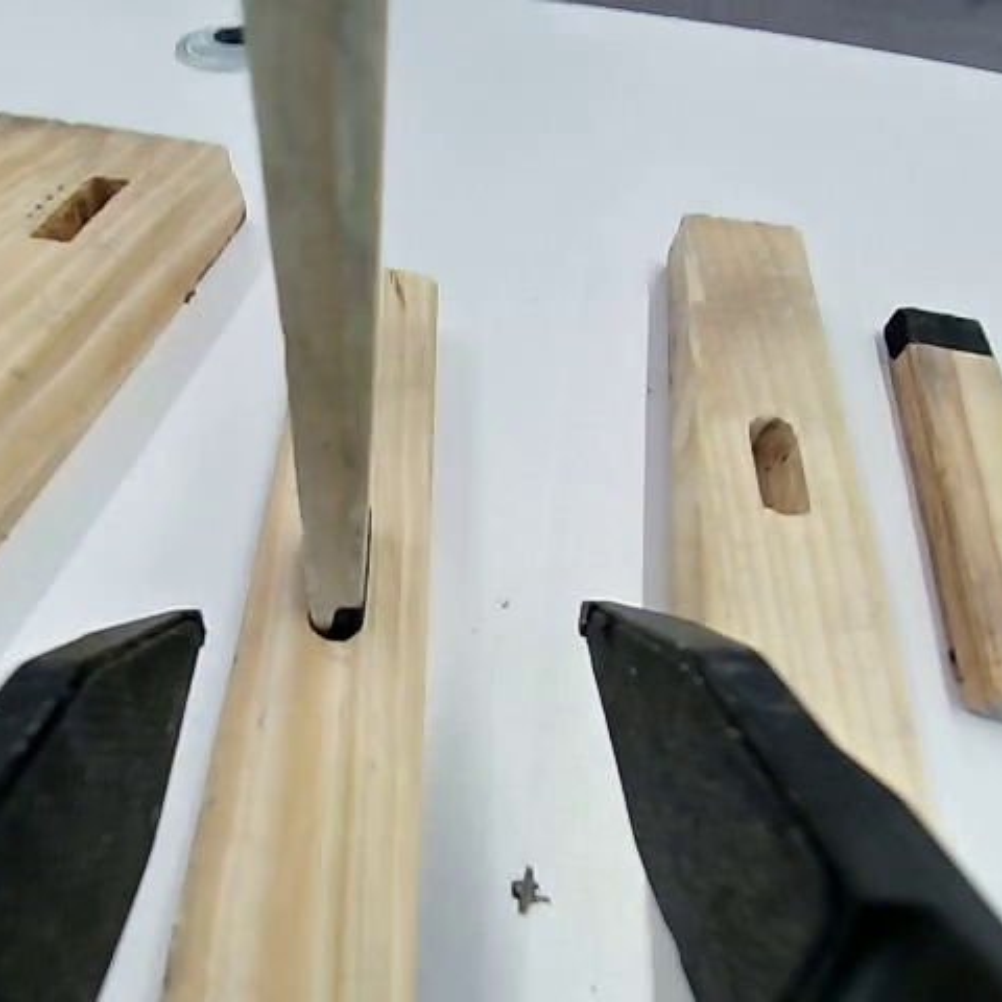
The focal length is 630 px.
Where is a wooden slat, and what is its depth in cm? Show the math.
Position in the image: (777, 568)
Edges: (672, 542), (862, 504)
Apparent span = sqrt((862 - 672)^2 + (542 - 504)^2) = 194 px
Real span: about 4.5 cm
Depth = focal length * real span / apparent span = 630 * 4.5 / 194 = 14.6 cm
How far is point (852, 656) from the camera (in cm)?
13.2
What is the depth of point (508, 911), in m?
0.119
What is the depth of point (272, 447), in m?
0.181
